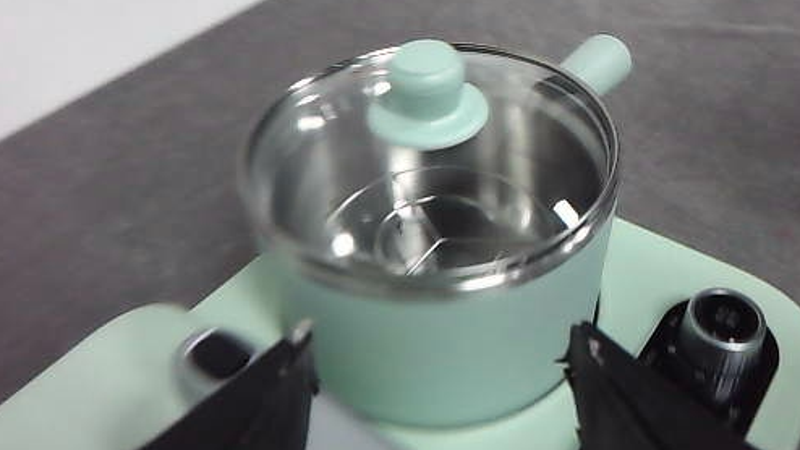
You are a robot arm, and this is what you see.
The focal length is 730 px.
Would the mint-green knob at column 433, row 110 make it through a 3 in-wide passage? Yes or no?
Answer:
Yes.
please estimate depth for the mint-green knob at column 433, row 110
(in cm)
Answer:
28.7 cm.
